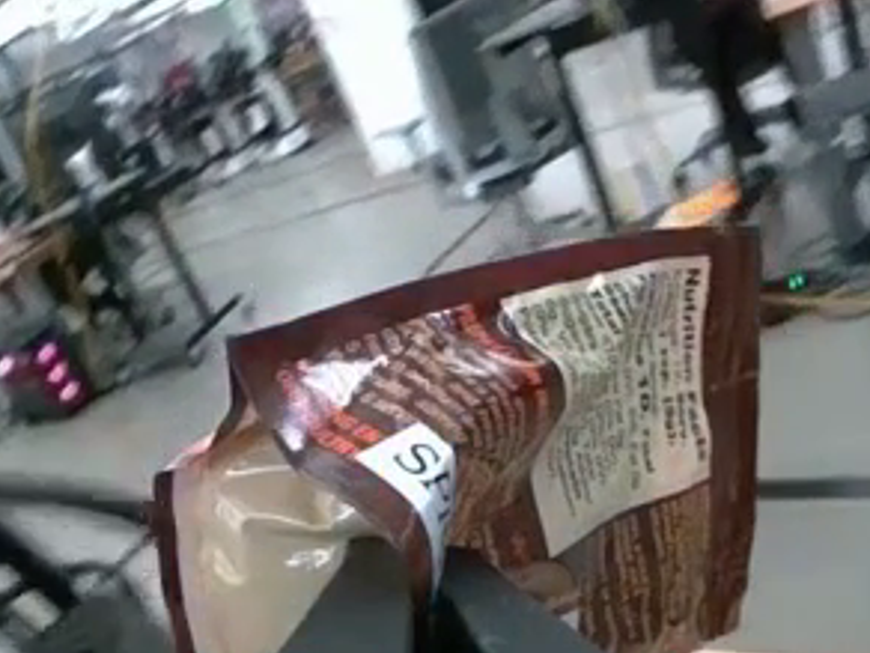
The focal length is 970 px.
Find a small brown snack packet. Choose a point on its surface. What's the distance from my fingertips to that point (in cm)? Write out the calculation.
Where the fingertips would meet: at (426, 587), depth ≈ 10.9 cm
Small brown snack packet: at (496, 478), depth ≈ 11.6 cm
Forward = object depth − fingertip depth = 11.6 − 10.9 = 0.7 cm
Right of the fingertips ≈ 0.9 cm
Down from the fingertips ≈ -1.2 cm
Distance = √(forward² + right² + down²) = √(0.7² + 0.9² + (-1.2)²) = 1.7 cm
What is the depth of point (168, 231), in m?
5.370
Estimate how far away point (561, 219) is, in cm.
404.3
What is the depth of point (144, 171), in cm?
514.6
